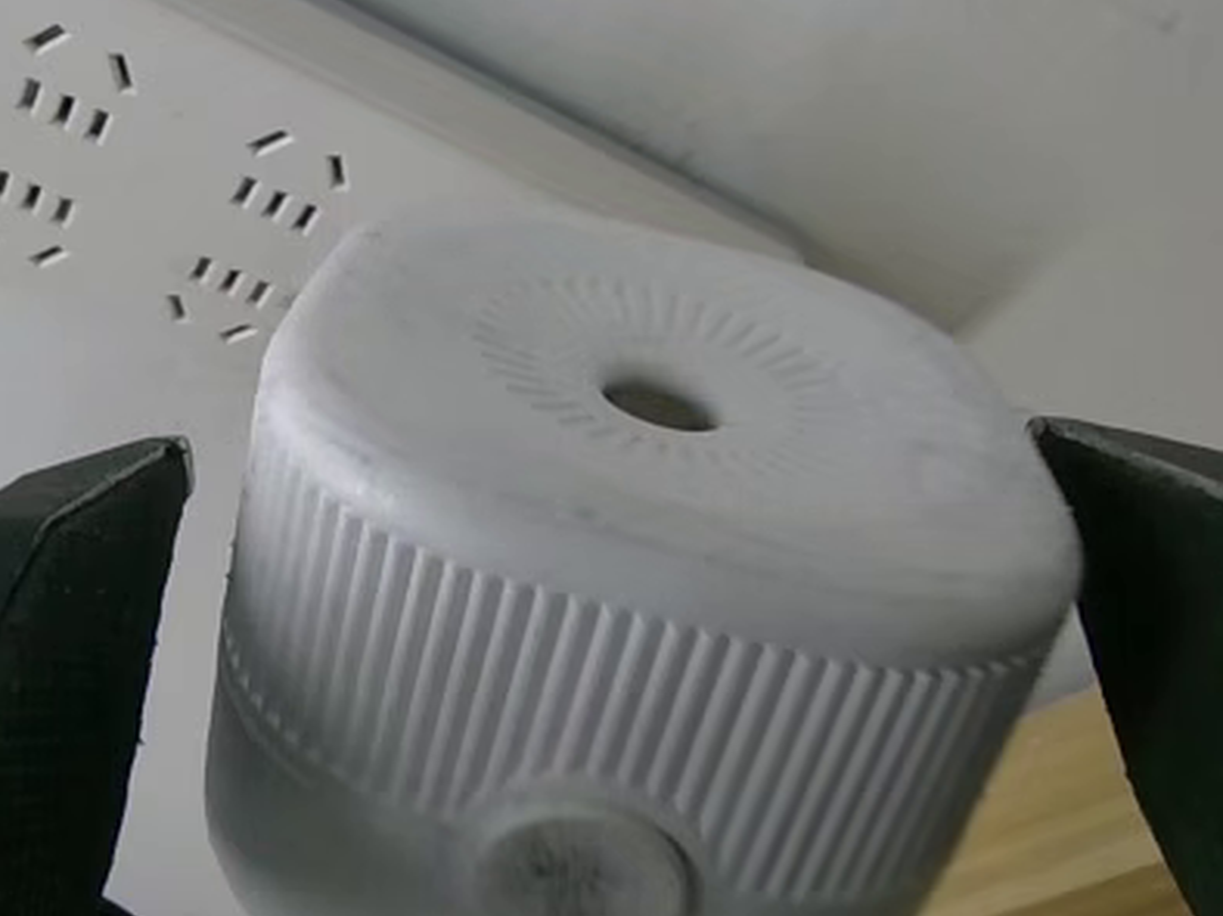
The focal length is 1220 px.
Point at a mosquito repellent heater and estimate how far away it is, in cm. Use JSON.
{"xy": [637, 600], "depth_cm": 6.7}
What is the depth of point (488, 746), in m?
0.07
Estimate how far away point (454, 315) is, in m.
0.09
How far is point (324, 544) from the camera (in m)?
0.07
